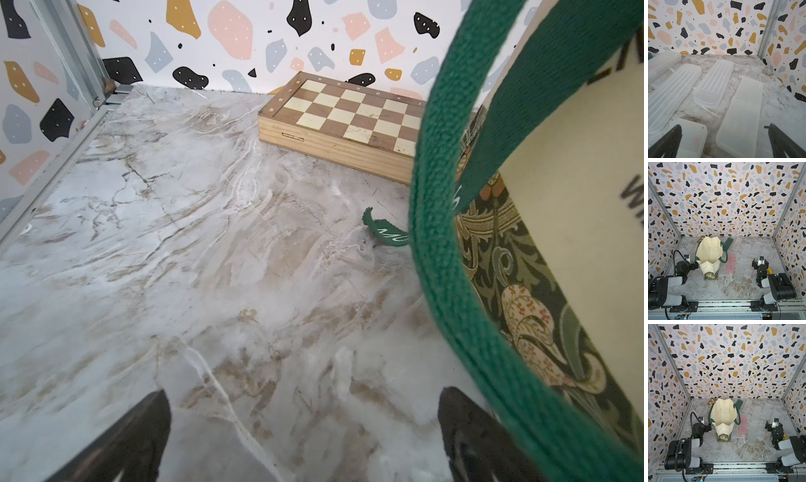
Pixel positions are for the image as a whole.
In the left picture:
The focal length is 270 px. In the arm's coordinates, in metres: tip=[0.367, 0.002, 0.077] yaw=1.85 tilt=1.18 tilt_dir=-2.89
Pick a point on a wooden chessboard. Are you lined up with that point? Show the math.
Wooden chessboard: pixel (347, 120)
Where the gripper would land if lowered straight down: (299, 437)
Gap right in the picture ≈ 0.044 m
Gap up in the picture ≈ 0.256 m
Picture right, in the arm's axes = (cos(yaw), sin(yaw)) = (cos(1.85), sin(1.85)) = (-0.276, 0.961)
Picture up, in the arm's axes = (-sin(yaw), cos(yaw)) = (-0.961, -0.276)
Move = gap right × picture right + gap up × picture up = 0.044 × (-0.276, 0.961) + 0.256 × (-0.961, -0.276) = (-0.258, -0.028) m
Goal = tip + move = (0.367, 0.002) + (-0.258, -0.028) = (0.109, -0.026) m
Length of the move = √((-0.258)² + (-0.028)²) = 0.260 m
Lined up (within 0.02 m)? 0.260 ≥ 0.02, so no
